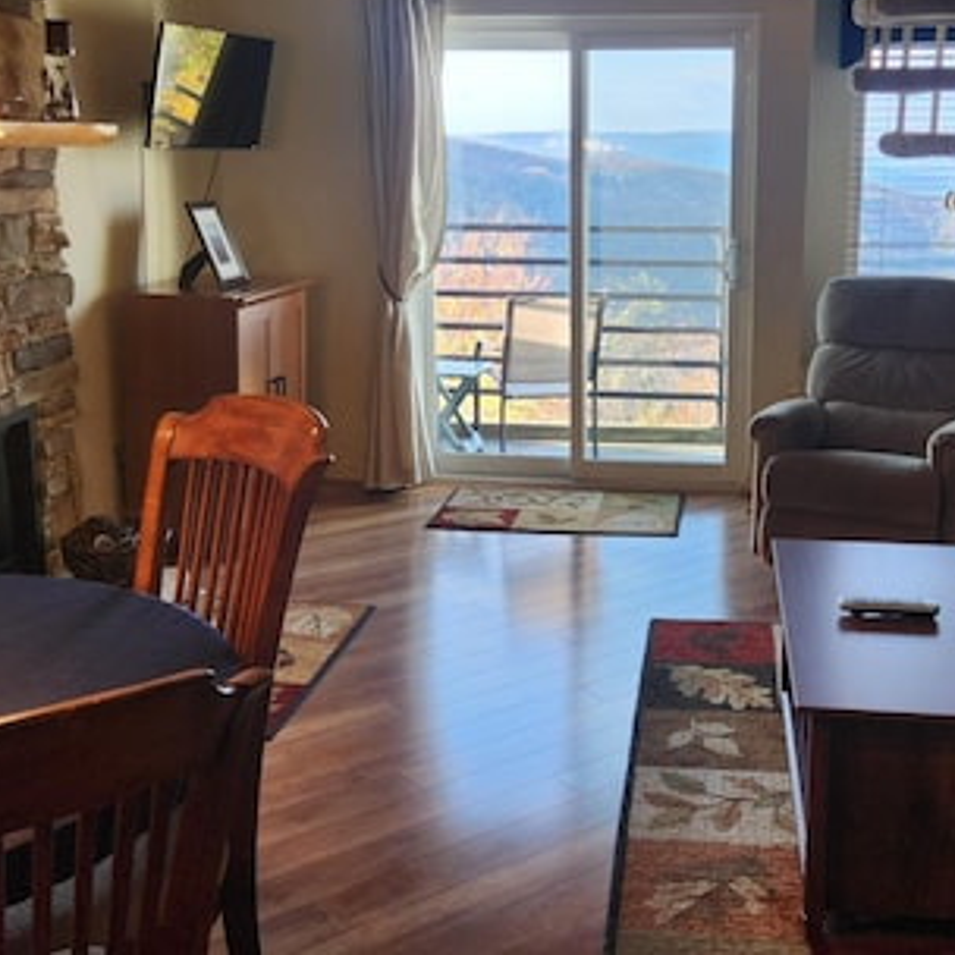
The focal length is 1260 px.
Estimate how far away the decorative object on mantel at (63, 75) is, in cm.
379.6
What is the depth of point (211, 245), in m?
5.02
